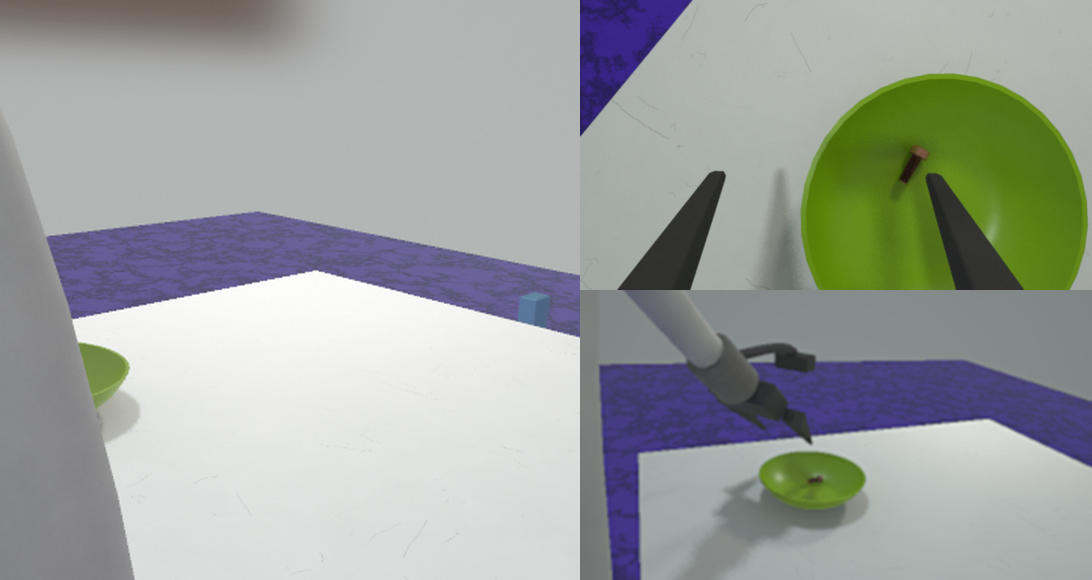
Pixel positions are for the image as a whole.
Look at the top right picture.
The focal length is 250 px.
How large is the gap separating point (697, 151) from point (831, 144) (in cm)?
10.0

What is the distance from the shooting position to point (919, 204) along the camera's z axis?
0.569 feet

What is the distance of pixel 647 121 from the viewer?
17.5 centimetres

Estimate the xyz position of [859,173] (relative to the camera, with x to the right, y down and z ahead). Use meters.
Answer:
(0.016, 0.019, 0.169)

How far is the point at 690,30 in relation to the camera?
17.6cm

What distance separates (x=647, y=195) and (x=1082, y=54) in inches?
12.75

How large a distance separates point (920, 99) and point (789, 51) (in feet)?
0.32

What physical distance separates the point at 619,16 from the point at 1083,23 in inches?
54.93

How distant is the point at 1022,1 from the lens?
0.595 ft

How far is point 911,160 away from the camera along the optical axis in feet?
0.55

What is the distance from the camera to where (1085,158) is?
180mm

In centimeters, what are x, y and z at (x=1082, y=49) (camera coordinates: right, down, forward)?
(17.9, -6.9, 18.2)

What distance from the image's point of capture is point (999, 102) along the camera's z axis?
0.486ft

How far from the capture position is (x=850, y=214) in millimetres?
168
